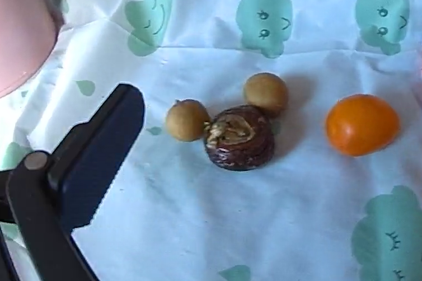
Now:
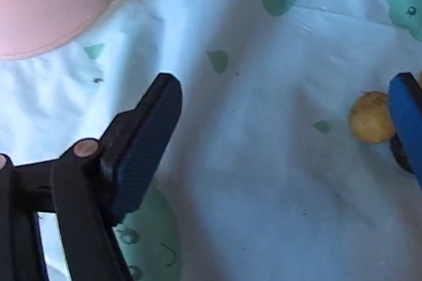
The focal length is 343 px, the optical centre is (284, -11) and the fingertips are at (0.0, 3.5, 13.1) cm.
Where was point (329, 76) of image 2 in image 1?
[170, 94]
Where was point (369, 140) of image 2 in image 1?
[178, 137]
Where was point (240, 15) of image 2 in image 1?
[106, 58]
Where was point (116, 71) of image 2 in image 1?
[28, 101]
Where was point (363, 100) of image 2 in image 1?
[173, 107]
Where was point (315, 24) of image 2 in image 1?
[172, 58]
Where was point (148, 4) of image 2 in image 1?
[59, 59]
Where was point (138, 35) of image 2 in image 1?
[45, 78]
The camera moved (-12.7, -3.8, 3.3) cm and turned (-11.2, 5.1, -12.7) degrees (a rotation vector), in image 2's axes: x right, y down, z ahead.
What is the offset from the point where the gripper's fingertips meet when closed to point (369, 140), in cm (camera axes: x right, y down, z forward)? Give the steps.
Same point in image 1: (178, 137)
Lens distortion: too large to triangulate
Depth: about 14.3 cm
Right of the camera: about 3.9 cm
Down from the camera: about 6.9 cm
From the fingertips = (right, down, depth) - fingertips = (3.9, 6.9, 14.3) - (0.0, 3.5, 13.1) = (3.9, 3.4, 1.2) cm
Is that point where the fingertips would close? no
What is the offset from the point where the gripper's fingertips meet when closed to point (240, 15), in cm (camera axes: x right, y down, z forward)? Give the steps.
Same point in image 1: (106, 58)
Lens distortion: too large to triangulate
Depth: about 18.0 cm
Right of the camera = (x - centre x) * depth / focal length = (240 - 284) * 18.0 / 343 = -2.3 cm
Down from the camera = (y - centre y) * depth / focal length = (15 - (-11)) * 18.0 / 343 = 1.4 cm
From the fingertips = (right, down, depth) - fingertips = (-2.3, 1.4, 18.0) - (0.0, 3.5, 13.1) = (-2.3, -2.1, 4.9) cm
Is that point where the fingertips would close? no
